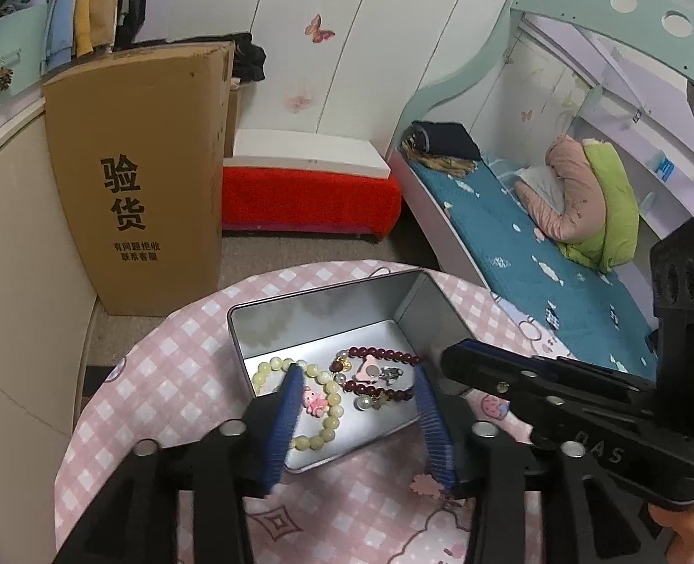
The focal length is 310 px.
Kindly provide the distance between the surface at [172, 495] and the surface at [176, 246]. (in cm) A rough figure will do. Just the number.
85
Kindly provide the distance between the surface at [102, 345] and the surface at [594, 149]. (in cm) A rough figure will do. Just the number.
224
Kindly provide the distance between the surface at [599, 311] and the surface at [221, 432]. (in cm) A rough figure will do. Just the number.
140
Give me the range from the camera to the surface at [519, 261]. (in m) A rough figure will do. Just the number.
0.98
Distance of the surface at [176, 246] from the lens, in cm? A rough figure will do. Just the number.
77
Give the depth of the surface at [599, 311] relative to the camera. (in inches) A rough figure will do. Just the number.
38
